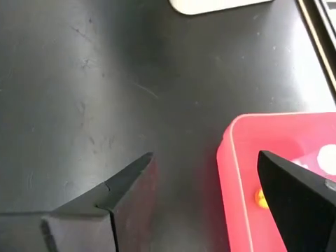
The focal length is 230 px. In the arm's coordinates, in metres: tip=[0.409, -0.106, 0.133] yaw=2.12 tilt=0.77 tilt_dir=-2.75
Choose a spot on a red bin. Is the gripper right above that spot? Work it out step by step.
Red bin: pixel (276, 135)
Where the gripper would land: (181, 192)
Offset right in the picture ≈ 0.101 m
Offset up in the picture ≈ 0.060 m
Picture right, in the arm's axes = (cos(yaw), sin(yaw)) = (cos(2.12), sin(2.12)) = (-0.522, 0.853)
Picture up, in the arm's axes = (-sin(yaw), cos(yaw)) = (-0.853, -0.522)
Move = offset right × picture right + offset up × picture up = 0.101 × (-0.522, 0.853) + 0.060 × (-0.853, -0.522) = (-0.104, 0.055) m
Goal = tip + move = (0.409, -0.106) + (-0.104, 0.055) = (0.305, -0.051) m
Length of the move = √((-0.104)² + 0.055²) = 0.118 m
Lined up (within 0.02 m)? 0.118 ≥ 0.02, so no
